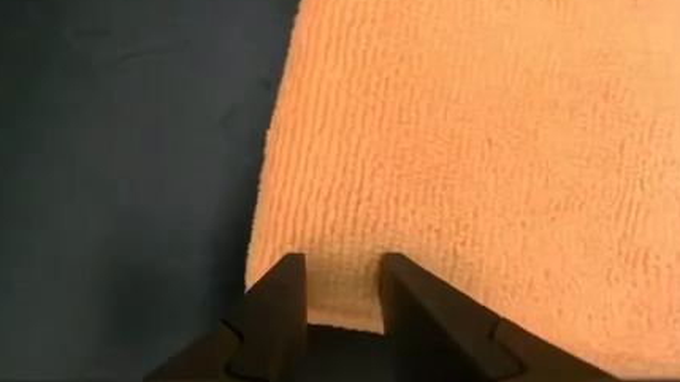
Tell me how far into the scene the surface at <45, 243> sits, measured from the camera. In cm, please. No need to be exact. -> 12 centimeters.
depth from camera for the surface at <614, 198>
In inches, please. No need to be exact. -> 5 inches.
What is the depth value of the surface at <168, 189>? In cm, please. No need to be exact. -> 13 centimeters.
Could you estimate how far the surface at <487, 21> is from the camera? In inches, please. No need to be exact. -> 5 inches.
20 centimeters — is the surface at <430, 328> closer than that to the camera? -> Yes.
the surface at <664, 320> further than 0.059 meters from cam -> Yes.
